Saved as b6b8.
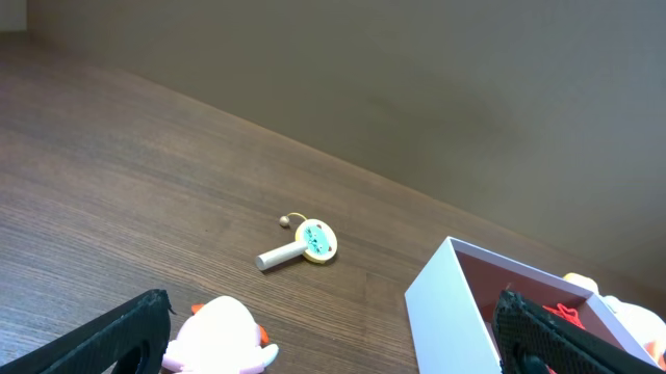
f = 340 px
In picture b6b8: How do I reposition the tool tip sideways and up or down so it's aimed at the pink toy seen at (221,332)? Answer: left by 7.1 centimetres / down by 10.4 centimetres
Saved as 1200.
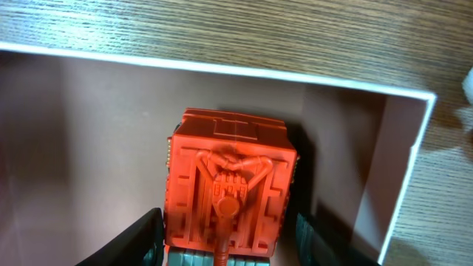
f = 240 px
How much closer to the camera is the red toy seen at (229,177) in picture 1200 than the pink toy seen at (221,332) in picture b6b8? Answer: 13.0 centimetres
